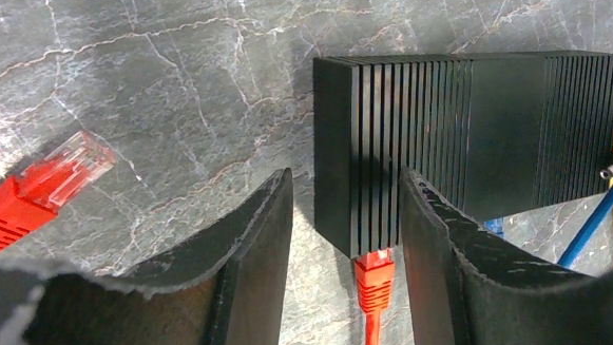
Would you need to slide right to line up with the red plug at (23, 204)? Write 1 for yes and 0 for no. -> 0
